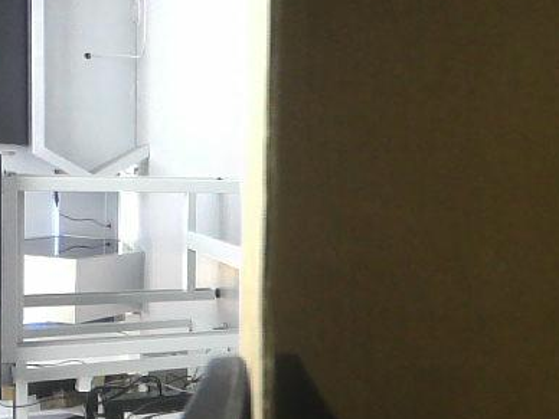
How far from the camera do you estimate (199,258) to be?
3.535 metres

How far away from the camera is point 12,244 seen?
6.919ft

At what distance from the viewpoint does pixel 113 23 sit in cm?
455.4

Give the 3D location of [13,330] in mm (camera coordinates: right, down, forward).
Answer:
(-813, 371, 2152)

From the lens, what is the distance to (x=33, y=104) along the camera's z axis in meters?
4.443

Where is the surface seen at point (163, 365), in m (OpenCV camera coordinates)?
(-0.448, 0.602, 2.730)

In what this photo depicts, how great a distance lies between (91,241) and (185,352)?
8.292 feet

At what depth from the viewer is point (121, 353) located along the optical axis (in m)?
2.642

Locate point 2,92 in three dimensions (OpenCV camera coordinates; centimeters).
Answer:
(-173.8, -73.2, 442.7)

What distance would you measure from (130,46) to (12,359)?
2.860 m

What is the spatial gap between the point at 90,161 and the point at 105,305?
4.370ft

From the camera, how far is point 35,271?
441.0cm

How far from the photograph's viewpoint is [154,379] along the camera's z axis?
9.376 feet

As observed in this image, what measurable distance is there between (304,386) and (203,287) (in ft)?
11.195

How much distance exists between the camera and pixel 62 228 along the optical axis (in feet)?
16.718

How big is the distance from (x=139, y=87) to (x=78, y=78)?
0.383 m

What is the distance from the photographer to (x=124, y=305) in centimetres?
359.0
